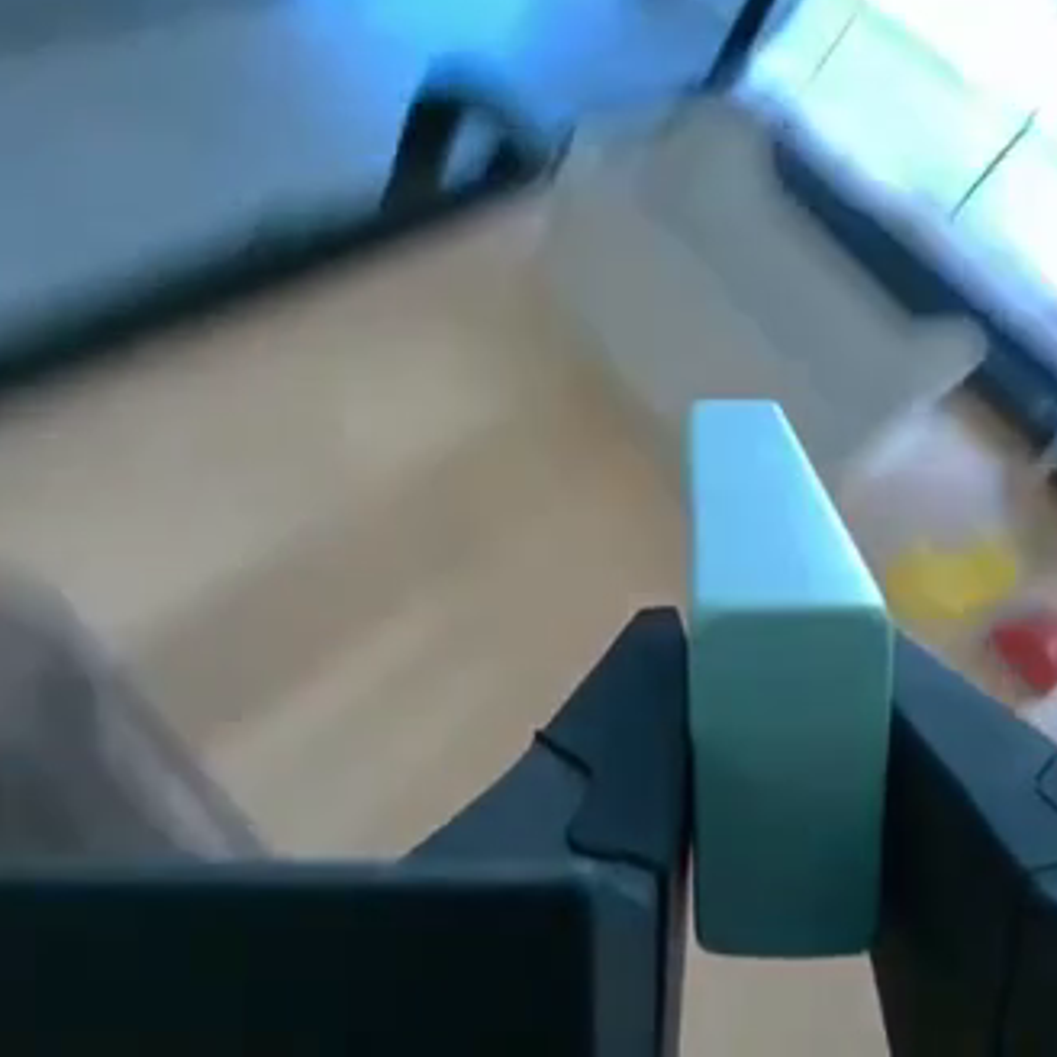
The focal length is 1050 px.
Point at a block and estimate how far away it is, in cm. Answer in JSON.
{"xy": [771, 594], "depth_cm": 7.7}
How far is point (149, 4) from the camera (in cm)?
204.8
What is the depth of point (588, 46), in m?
2.65
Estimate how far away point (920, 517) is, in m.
0.57
